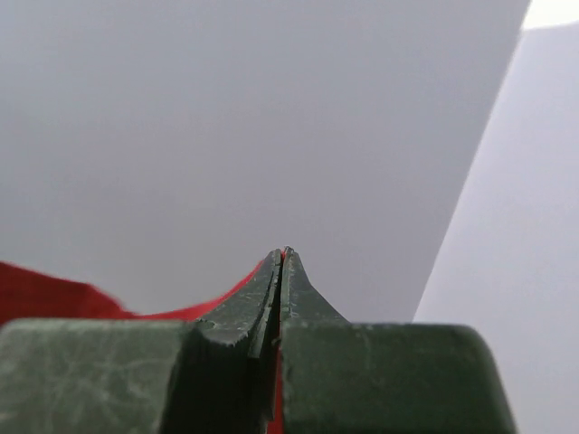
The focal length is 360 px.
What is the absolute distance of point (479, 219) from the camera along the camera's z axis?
600 mm

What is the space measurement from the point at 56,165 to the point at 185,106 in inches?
12.41

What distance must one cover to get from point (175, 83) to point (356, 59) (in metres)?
0.333

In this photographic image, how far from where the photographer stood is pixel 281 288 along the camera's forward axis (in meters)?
0.104

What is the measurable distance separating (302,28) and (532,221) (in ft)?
1.535

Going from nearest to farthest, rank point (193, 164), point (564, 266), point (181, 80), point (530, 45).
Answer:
1. point (564, 266)
2. point (530, 45)
3. point (181, 80)
4. point (193, 164)

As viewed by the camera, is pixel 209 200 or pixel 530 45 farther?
pixel 209 200

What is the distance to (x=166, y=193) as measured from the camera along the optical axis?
73.8 cm

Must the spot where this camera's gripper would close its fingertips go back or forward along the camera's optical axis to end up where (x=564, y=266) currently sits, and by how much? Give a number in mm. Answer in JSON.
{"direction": "forward", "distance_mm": 249}

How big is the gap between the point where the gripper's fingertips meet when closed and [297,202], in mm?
575

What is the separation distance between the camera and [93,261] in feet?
2.674

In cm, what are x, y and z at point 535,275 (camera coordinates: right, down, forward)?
(29.8, 7.5, 44.0)

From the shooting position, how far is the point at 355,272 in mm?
771

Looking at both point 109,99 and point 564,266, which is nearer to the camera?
point 564,266

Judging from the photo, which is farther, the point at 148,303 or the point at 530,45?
the point at 148,303

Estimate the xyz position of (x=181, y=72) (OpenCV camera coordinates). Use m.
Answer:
(-0.211, -0.261, 0.648)

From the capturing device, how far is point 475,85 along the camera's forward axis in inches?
24.22

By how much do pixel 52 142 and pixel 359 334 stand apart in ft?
2.830

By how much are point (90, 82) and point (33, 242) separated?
0.407 metres

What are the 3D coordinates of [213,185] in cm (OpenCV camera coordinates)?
(-16.9, -6.0, 72.3)

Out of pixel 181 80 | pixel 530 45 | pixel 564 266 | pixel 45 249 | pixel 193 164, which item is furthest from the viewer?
pixel 45 249

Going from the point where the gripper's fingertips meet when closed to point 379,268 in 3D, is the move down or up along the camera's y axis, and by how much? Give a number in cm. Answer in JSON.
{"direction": "down", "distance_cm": 9.5}

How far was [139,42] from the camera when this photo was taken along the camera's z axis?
0.635 metres

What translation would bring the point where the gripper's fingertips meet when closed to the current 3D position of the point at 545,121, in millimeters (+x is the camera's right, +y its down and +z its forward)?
(345, -146, 330)

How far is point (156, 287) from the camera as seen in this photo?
0.827 meters

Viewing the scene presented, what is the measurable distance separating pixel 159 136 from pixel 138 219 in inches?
7.51

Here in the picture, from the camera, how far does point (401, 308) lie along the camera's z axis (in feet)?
2.612
